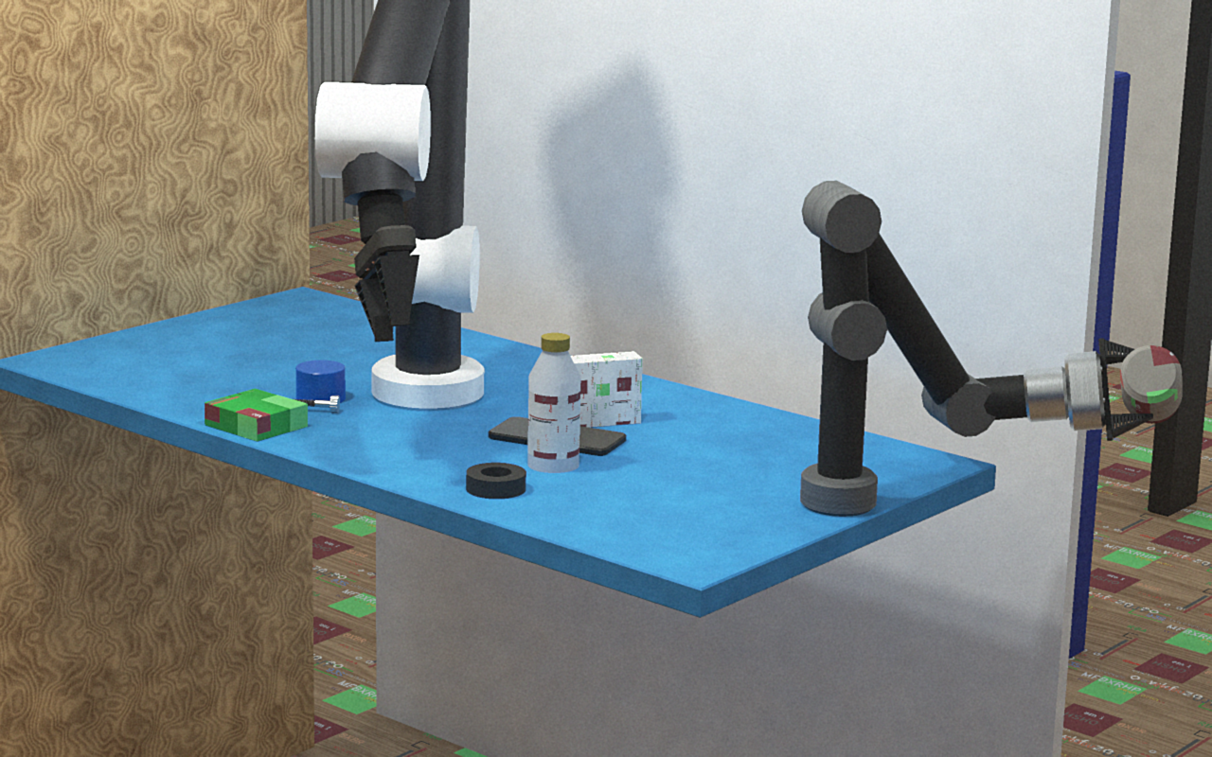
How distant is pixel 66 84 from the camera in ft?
10.029

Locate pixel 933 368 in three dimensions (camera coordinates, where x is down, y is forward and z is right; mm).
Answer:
(-10, 2663, 337)

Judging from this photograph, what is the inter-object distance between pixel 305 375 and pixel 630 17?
24.77 inches

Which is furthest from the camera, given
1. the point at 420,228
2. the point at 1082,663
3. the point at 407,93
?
the point at 1082,663

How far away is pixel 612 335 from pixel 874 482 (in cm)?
75.6

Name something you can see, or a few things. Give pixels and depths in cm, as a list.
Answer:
- jar (1151, 382): 264.6 cm

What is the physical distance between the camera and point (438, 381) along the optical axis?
2.895 meters

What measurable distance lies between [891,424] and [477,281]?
51.6 cm

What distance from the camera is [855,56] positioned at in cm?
295.9

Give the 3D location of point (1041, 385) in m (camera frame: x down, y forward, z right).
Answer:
(0.007, 2.690, 0.453)

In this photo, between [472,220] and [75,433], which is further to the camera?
[472,220]

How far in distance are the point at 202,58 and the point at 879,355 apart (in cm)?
92.0

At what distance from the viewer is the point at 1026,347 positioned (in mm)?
2889

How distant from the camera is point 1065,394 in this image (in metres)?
2.685

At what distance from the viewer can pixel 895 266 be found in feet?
8.457

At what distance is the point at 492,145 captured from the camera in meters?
3.358

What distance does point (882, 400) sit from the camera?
9.953 feet

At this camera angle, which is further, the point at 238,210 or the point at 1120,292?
the point at 1120,292
